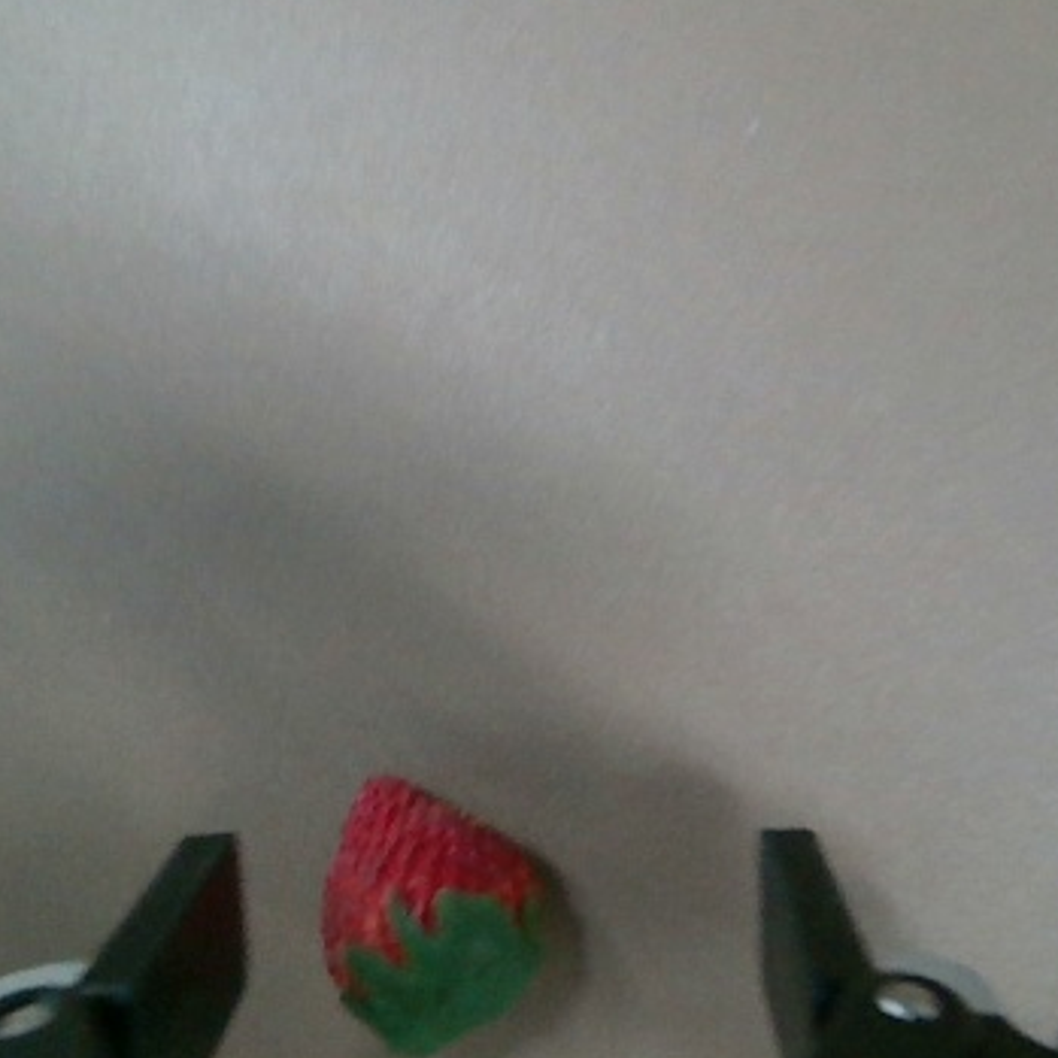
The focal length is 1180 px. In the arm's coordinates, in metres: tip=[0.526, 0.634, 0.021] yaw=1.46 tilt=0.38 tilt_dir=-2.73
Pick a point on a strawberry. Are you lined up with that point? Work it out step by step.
Strawberry: at (431, 904)
Where the gripper would land: (504, 871)
Error right in the image ≈ -0.009 m
Error up in the image ≈ -0.003 m
Image right, in the arm's axes = (cos(yaw), sin(yaw)) = (cos(1.46), sin(1.46)) = (0.111, 0.994)
Image up, in the arm's axes = (-sin(yaw), cos(yaw)) = (-0.994, 0.111)
Move = error right × image right + error up × image up = -0.009 × (0.111, 0.994) + (-0.003) × (-0.994, 0.111) = (0.002, -0.009) m
Target = tip + move = (0.526, 0.634) + (0.002, -0.009) = (0.528, 0.625) m
Distance to move = √(0.002² + (-0.009)²) = 0.009 m
Lined up (within 0.02 m)? 0.009 < 0.02, so yes
